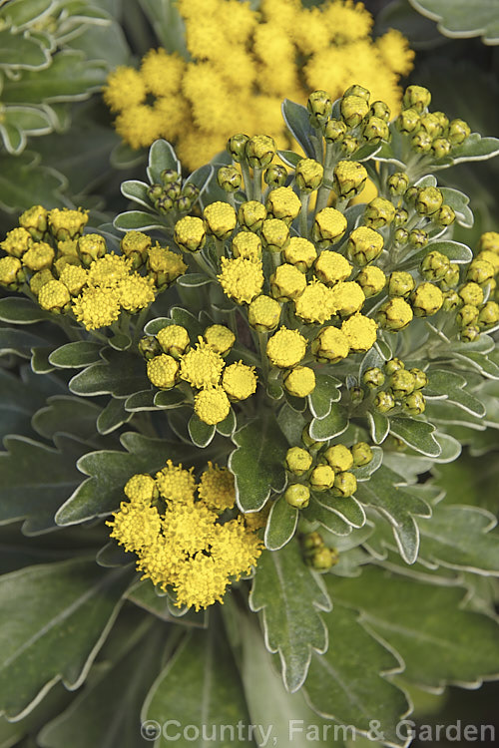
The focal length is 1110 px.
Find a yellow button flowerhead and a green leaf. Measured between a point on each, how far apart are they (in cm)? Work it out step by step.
Yellow button flowerhead: at (217, 488), depth ≈ 23.8 cm
Green leaf: at (289, 610), depth ≈ 25.2 cm
Offset in the image plane ≈ 3.3 cm
Depth offset = 25.2 - 23.8 = 1.4 cm
Total distance = √(offset in the image plane² + depth offset²) = √(3.3² + 1.4²) = 3.6 cm
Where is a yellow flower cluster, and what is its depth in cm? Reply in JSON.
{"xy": [187, 534], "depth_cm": 23.0}
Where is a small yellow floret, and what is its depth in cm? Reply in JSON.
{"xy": [241, 278], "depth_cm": 21.9}
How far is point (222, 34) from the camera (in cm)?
29.6
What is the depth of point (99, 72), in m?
0.316
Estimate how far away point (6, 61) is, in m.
0.295
